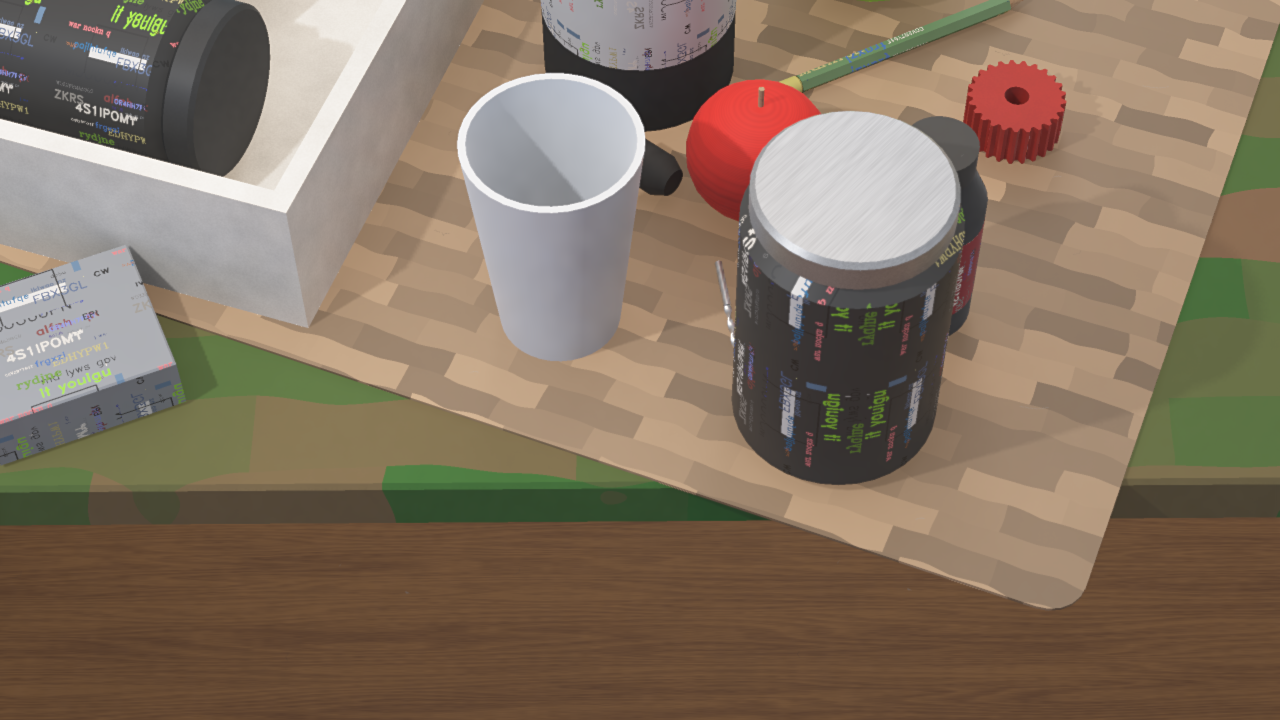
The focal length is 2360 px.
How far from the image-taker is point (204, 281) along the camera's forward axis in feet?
3.282

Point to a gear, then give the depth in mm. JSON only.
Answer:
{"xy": [1015, 111], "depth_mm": 1046}

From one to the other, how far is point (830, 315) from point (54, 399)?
318mm

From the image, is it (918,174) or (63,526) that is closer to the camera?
(918,174)

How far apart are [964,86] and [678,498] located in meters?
0.257

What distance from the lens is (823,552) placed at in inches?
68.72

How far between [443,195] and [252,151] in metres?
0.090

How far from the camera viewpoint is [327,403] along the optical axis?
98.0 centimetres

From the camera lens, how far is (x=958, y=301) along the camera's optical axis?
98.0 cm

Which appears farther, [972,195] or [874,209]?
[972,195]

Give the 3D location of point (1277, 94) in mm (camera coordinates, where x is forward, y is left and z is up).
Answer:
(1082, -292, 122)

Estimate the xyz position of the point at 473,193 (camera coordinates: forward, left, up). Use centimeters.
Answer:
(91.5, 6.5, 6.5)

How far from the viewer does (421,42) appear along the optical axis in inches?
41.26

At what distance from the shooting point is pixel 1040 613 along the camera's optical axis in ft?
5.619

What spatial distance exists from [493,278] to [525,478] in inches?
3.25

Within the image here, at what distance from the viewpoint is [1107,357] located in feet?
3.247

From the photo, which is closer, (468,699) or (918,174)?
(918,174)

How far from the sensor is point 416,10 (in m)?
1.031
